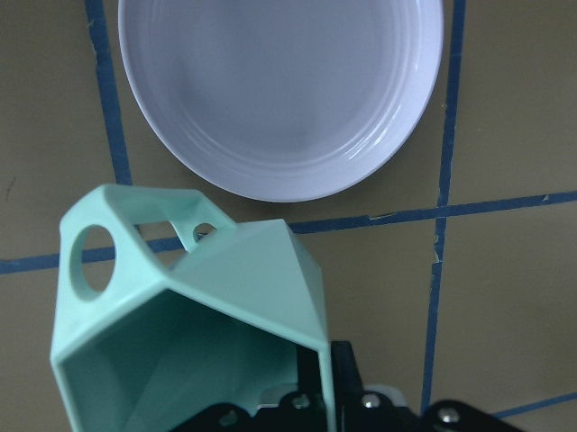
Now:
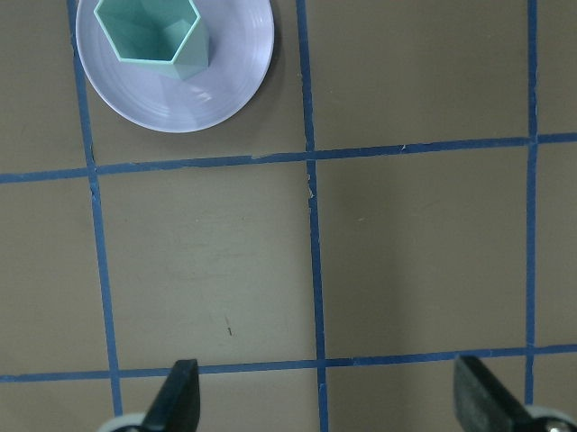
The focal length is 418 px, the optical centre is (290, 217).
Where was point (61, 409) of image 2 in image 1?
out of view
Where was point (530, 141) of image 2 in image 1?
out of view
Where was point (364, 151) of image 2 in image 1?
[502, 204]
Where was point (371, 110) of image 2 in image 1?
[520, 153]
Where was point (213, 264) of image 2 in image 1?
hidden
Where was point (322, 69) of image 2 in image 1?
[472, 100]
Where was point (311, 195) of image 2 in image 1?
[435, 260]
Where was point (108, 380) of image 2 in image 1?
out of view
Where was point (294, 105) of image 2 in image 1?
[431, 148]
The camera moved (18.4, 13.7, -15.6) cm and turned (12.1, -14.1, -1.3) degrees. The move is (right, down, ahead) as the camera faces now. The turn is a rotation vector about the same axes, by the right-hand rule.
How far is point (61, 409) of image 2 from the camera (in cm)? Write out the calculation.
Match in image 1: out of view, so can't triangulate
Depth by eye ≈ 49.8 cm
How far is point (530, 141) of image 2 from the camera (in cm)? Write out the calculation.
Match in image 1: out of view, so can't triangulate
Depth by eye ≈ 45.2 cm
